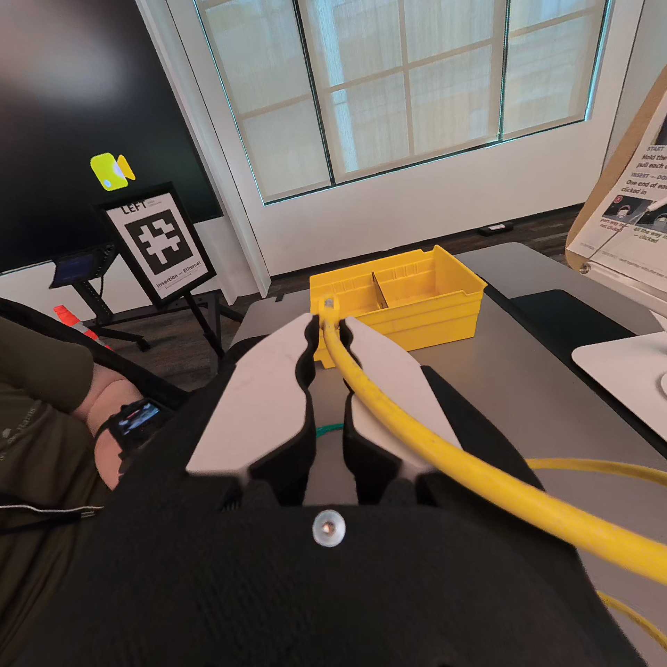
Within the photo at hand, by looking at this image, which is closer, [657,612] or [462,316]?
[657,612]

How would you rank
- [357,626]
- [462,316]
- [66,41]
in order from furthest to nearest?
[66,41], [462,316], [357,626]

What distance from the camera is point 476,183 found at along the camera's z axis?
8.725ft

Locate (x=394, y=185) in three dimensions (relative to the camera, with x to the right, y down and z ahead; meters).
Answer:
(0.579, -1.404, 2.659)

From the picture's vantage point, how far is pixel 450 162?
101.15 inches

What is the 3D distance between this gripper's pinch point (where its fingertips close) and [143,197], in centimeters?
92.4

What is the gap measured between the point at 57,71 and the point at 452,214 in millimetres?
2840

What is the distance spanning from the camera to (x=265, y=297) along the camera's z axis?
281.9cm

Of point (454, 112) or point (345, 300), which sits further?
point (454, 112)

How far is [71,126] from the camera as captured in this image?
119.3cm

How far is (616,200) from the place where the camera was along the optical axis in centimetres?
31.0

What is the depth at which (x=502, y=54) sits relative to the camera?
2.23 metres

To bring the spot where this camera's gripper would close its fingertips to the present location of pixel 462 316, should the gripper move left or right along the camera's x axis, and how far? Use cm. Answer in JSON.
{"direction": "right", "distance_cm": 20.7}

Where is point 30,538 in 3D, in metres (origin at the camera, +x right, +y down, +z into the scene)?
(-0.335, 0.227, 0.309)

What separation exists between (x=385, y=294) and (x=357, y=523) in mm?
602

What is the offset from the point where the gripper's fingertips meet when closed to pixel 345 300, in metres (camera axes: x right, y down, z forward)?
(0.029, -0.068, 0.493)

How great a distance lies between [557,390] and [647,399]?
0.08m

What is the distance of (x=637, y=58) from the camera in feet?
7.04

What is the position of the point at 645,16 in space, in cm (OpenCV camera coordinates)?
(228.0, -231.1, 204.2)

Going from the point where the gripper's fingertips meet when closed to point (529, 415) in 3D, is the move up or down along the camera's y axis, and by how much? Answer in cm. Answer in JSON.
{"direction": "down", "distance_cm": 10.7}

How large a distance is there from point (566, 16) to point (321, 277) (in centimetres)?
328.2

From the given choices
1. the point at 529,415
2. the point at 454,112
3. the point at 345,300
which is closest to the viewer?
the point at 529,415

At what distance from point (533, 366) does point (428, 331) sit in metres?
0.15

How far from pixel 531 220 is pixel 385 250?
57.63 inches

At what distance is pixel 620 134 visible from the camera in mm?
2378

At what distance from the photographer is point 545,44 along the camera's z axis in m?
2.21

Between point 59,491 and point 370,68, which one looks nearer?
point 59,491
